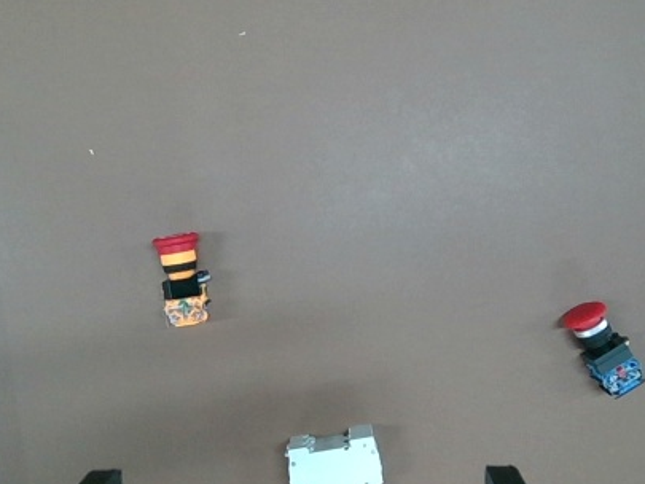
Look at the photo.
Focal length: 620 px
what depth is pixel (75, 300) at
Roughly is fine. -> 55 centimeters
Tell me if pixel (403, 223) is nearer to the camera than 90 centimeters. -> yep
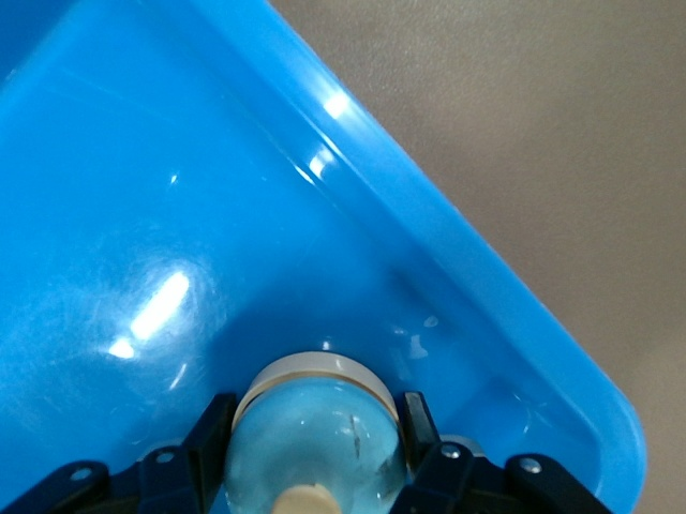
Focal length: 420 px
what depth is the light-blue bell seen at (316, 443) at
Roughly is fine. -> 12 centimeters
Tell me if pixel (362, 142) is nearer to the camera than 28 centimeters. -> yep
